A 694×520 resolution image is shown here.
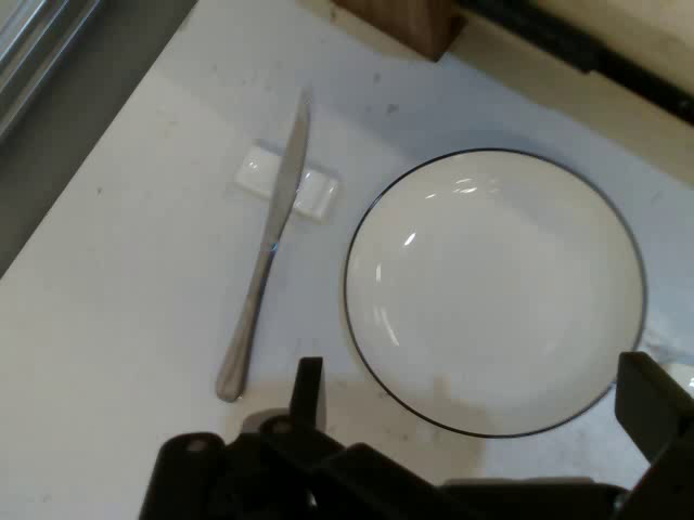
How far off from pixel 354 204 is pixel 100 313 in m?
0.205

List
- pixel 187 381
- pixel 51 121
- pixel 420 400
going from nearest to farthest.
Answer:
1. pixel 420 400
2. pixel 187 381
3. pixel 51 121

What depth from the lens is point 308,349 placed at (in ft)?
1.494

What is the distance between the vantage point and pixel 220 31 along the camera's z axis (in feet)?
1.708

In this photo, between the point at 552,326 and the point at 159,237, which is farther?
the point at 159,237

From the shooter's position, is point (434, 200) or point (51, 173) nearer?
point (434, 200)

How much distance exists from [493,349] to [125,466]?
266 millimetres

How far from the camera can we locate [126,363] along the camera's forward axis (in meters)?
0.477

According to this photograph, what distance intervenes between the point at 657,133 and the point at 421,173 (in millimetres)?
160

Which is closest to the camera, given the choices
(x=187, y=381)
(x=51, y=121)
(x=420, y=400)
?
(x=420, y=400)

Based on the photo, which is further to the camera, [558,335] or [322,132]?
[322,132]

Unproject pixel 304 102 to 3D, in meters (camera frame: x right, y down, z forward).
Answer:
(-0.033, -0.119, 0.495)

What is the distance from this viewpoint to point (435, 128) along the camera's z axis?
47.3 cm

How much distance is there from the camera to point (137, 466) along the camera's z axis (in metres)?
0.460

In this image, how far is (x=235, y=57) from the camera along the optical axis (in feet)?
1.685

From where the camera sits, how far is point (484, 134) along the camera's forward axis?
18.32 inches

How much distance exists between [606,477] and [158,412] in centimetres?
29.9

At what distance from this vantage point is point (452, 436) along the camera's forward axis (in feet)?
1.401

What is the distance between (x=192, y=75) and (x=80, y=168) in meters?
0.114

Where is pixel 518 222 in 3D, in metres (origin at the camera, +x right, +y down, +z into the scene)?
(0.114, -0.025, 0.439)

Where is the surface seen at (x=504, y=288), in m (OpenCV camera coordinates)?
(0.104, 0.020, 0.434)

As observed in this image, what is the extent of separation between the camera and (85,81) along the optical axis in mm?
653

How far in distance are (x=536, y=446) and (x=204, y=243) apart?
0.884 feet
